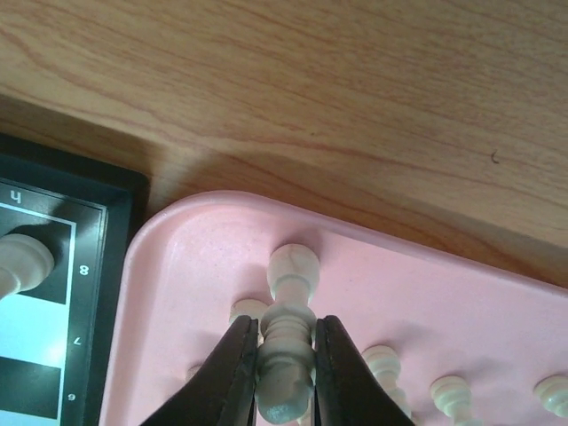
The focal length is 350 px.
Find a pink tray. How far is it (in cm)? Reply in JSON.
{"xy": [456, 315], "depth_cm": 13.4}
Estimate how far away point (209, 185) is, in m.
0.113
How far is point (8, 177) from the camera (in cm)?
9.4
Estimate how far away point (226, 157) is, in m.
0.108
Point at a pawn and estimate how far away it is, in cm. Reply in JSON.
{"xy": [450, 392], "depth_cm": 14.4}
